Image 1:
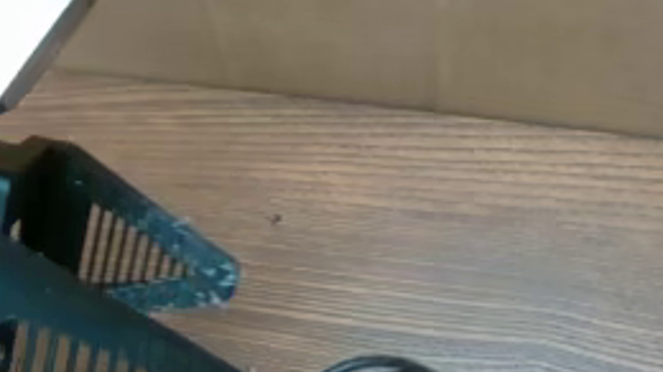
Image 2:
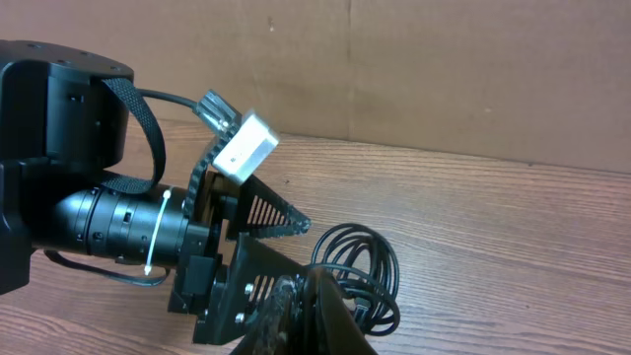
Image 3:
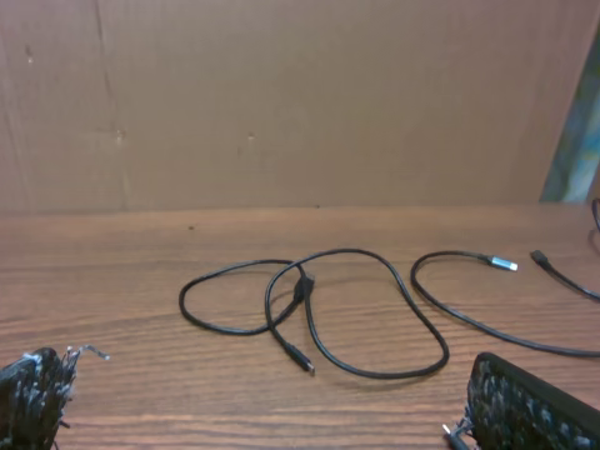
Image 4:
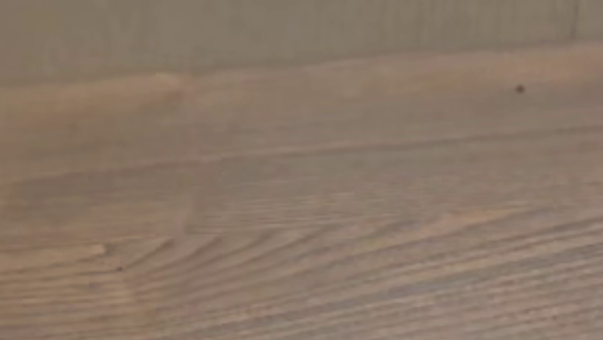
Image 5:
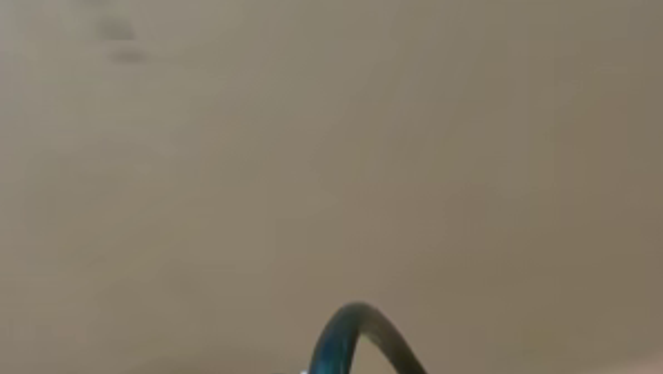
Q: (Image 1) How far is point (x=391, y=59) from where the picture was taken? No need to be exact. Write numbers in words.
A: Five hundred thirty-five millimetres
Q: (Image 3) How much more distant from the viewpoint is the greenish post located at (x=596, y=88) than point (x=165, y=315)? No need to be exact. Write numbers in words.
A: Two hundred twenty-four millimetres
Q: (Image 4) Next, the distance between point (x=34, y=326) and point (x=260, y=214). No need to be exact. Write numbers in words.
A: One hundred forty-three millimetres
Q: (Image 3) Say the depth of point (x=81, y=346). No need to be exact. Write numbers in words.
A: Three hundred forty-nine millimetres
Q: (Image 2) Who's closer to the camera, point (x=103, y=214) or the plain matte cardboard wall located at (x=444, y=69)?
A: Point (x=103, y=214)
